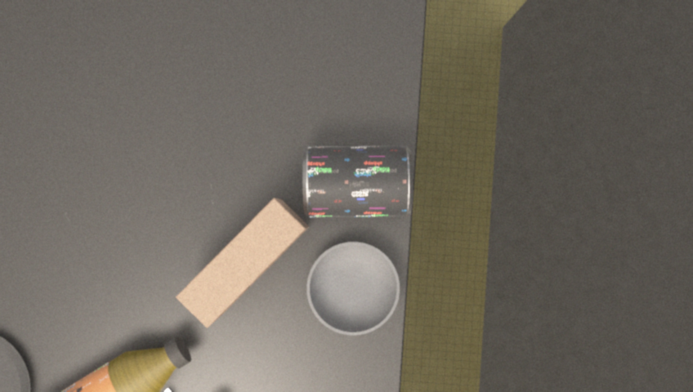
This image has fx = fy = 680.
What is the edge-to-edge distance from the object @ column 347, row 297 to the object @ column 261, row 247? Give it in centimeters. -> 3.0 cm
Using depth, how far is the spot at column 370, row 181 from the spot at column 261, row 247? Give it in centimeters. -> 12.5 cm
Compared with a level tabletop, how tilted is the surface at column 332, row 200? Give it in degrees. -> 33°
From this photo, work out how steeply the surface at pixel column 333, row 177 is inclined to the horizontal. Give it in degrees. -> 4°
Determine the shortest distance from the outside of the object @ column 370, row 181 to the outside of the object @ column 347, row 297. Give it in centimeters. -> 2.7 cm
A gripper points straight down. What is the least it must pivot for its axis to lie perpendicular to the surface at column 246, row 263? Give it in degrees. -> 0°
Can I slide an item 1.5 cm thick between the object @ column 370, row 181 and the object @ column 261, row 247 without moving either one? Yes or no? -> no
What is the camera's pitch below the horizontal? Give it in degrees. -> 88°
